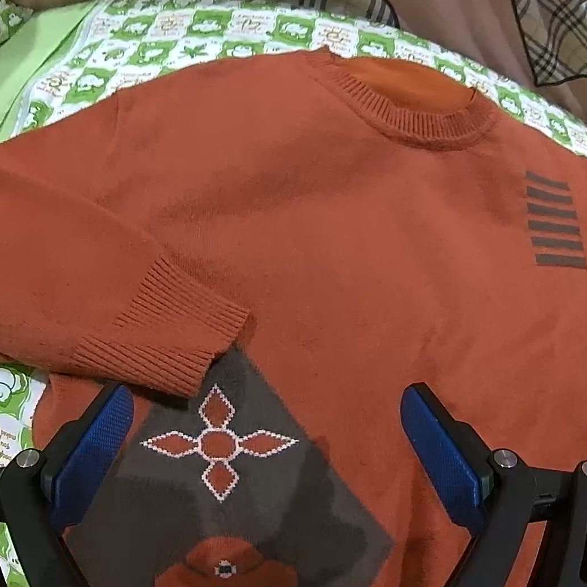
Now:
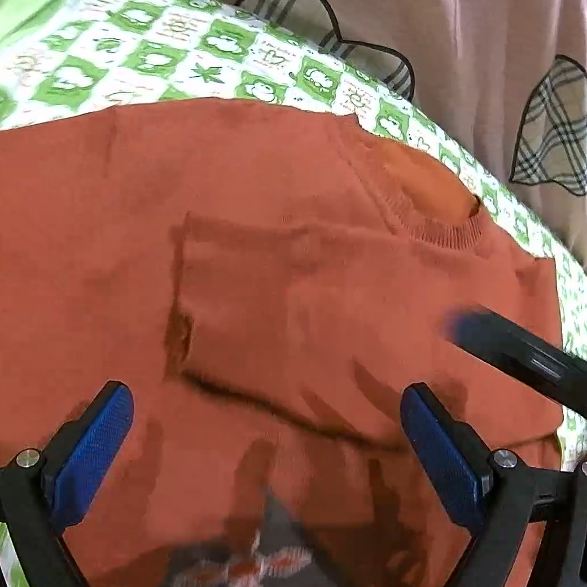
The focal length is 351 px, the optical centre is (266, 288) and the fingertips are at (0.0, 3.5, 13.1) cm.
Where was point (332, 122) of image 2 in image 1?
[301, 56]
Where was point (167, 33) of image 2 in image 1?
[160, 32]
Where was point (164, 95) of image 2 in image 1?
[159, 74]
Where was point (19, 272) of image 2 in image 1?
[63, 218]
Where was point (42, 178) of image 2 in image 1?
[73, 148]
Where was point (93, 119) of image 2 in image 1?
[105, 103]
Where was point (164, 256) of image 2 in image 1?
[170, 192]
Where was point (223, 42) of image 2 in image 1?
[205, 25]
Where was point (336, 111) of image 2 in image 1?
[310, 48]
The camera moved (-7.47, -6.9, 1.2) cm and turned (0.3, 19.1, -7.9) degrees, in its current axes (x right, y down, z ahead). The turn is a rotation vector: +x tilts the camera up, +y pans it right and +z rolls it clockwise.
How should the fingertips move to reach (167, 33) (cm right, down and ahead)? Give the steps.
Same point in image 1: (160, 32)
Lens distortion: noticeable, but triangulation still works here
Corrected for the turn = (160, 32) rotated by (-0.3, -19.1, 7.9) degrees = (59, -28)
Disparity in x = 59 - 167 = -108 px
Pixels from centre = 59 - 266 = -207 px
Depth = (focal length · move right - pixels from centre · move ahead) / disparity = (351 · (-7.47) - (-207) · 1.2) / (-108) = (-2621.97 - (-248.4)) / (-108) = -2373.57 / (-108) = 22.0 cm
Right of the camera ≈ -7.9 cm
Down from the camera ≈ -20.6 cm
Offset = (right, down, depth) - fingertips = (-7.9, -20.6, 22.0) - (0.0, 3.5, 13.1) = (-7.9, -24.1, 8.9) cm
Between the fingers? no
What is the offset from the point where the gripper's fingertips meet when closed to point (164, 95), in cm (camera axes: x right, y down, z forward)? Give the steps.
Same point in image 1: (159, 74)
Lens distortion: noticeable, but triangulation still works here
Corrected for the turn = (159, 74) rotated by (-0.3, -19.1, 7.9) degrees = (50, 18)
Disparity in x = 50 - 164 = -114 px
Pixels from centre = 50 - 266 = -216 px
Depth = (focal length · move right - pixels from centre · move ahead) / disparity = (351 · (-7.47) - (-216) · 1.2) / (-114) = (-2621.97 - (-259.2)) / (-114) = -2362.77 / (-114) = 20.7 cm
Right of the camera ≈ -6.9 cm
Down from the camera ≈ -13.2 cm
Offset = (right, down, depth) - fingertips = (-6.9, -13.2, 20.7) - (0.0, 3.5, 13.1) = (-6.9, -16.7, 7.6) cm
Between the fingers? no
